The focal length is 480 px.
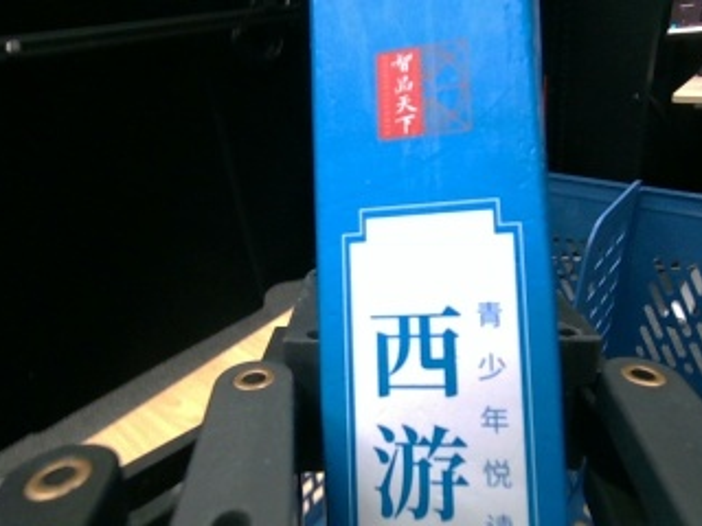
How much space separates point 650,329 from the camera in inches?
12.99

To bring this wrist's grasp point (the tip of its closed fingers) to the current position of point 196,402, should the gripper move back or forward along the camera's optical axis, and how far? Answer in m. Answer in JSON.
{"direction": "forward", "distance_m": 0.468}

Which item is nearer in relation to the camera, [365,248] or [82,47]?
[365,248]

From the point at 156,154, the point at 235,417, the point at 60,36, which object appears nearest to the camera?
the point at 235,417

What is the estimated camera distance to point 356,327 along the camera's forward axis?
7.1 centimetres

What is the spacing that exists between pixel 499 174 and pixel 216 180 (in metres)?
1.504

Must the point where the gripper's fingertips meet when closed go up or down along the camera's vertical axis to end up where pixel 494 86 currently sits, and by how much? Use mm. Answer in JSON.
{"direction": "up", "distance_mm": 32}

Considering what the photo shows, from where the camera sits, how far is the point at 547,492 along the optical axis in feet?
0.208

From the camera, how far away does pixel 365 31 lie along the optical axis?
73mm

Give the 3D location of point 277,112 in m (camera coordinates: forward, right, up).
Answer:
(1.602, -0.242, 0.500)

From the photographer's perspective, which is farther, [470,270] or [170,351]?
[170,351]

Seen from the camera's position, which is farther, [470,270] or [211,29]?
[211,29]

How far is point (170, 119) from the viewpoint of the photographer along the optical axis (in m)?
1.347

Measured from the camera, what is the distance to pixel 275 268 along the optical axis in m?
1.720

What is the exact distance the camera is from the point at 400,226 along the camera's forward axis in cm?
7.0

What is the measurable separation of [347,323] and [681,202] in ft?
0.985

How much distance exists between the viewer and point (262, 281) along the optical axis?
5.546ft

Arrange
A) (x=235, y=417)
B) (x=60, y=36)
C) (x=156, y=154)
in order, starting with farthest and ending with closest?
(x=156, y=154) → (x=60, y=36) → (x=235, y=417)

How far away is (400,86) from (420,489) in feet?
0.195

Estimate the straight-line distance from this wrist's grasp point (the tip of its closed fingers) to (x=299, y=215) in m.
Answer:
1.664

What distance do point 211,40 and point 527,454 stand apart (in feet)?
5.050

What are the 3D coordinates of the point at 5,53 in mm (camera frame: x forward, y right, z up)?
(1054, -732, 446)

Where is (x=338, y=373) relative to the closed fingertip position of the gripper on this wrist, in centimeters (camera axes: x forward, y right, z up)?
(-4.0, -1.8, -1.0)

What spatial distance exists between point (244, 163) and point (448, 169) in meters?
1.552

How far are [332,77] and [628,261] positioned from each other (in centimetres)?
31.6

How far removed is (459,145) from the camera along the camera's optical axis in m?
0.068

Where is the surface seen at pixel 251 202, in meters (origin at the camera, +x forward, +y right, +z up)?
(1.596, -0.326, 0.199)
